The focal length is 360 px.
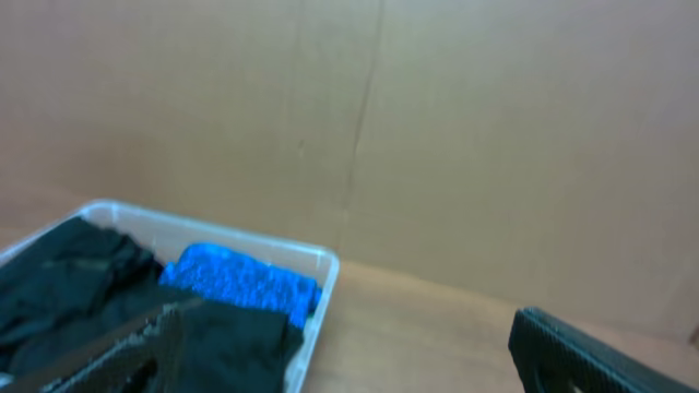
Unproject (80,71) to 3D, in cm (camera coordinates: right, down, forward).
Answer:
(-51.9, -24.1, 68.4)

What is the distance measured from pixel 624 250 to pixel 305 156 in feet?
1.912

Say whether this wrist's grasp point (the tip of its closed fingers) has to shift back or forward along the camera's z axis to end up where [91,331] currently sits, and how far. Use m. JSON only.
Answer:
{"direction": "forward", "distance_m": 0.249}

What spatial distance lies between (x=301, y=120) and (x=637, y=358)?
0.705 meters

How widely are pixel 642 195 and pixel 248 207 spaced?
0.700 meters

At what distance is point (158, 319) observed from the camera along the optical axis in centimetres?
8.4

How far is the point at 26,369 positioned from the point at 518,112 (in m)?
0.663

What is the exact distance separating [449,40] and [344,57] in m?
0.164

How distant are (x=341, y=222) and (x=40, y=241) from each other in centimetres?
45.4

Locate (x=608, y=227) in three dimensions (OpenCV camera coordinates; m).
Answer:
(0.446, 0.055, 0.596)

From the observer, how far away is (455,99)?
1.856 ft

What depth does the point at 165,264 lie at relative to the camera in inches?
21.19

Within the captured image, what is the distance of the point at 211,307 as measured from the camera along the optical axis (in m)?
0.395

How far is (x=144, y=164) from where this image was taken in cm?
74.1

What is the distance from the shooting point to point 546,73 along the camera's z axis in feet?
1.726

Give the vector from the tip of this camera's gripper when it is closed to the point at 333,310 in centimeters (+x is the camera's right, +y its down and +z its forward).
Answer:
(-2.1, 16.0, 50.1)

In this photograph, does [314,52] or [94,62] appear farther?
[94,62]

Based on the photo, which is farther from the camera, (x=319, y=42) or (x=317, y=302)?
(x=319, y=42)

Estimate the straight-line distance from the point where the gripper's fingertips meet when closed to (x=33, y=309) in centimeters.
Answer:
41.1

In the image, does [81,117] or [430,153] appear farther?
[81,117]

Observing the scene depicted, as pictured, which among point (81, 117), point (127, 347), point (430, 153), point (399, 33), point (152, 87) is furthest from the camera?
point (81, 117)

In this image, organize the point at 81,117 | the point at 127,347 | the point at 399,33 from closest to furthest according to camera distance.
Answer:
the point at 127,347
the point at 399,33
the point at 81,117

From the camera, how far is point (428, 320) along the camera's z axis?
606 mm

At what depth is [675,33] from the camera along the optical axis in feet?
1.569

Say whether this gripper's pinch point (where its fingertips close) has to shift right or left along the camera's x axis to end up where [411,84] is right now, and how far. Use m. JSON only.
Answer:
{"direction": "right", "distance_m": 0.105}

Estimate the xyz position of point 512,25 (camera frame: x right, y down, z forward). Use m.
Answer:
(0.242, -0.246, 0.511)

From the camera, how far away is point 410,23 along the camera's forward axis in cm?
53.5
